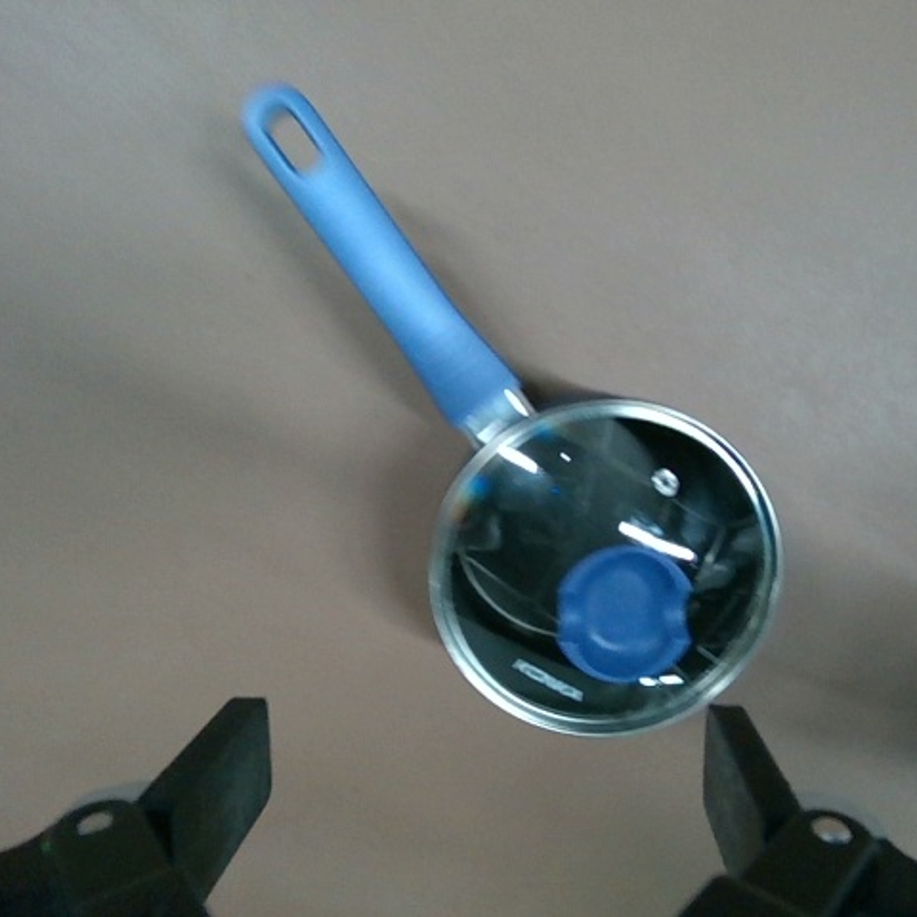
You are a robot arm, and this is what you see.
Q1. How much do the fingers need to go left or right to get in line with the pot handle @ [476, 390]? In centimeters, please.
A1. 1.7 cm left

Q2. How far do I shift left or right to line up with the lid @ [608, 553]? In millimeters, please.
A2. 41 mm right

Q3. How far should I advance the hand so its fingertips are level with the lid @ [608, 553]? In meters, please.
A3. 0.152 m

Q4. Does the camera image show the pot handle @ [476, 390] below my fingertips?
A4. no

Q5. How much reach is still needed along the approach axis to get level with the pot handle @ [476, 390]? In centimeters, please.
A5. 18.3 cm

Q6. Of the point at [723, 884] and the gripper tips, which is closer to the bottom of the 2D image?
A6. the point at [723, 884]

